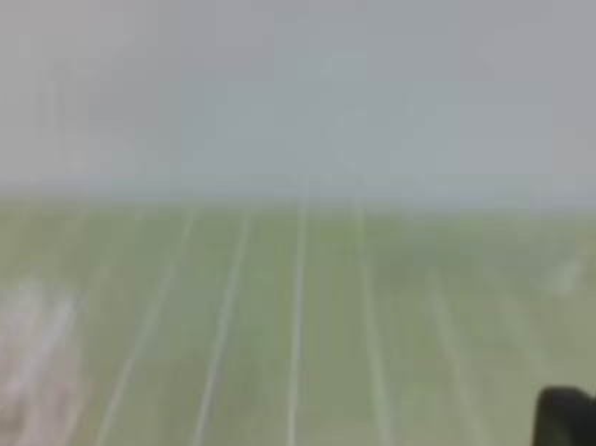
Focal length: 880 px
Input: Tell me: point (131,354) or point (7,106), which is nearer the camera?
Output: point (131,354)
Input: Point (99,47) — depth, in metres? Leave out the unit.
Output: 0.76
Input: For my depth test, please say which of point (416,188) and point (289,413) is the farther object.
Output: point (416,188)
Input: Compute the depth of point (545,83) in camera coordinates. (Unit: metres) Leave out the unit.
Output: 0.77
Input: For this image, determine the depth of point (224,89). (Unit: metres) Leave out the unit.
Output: 0.78
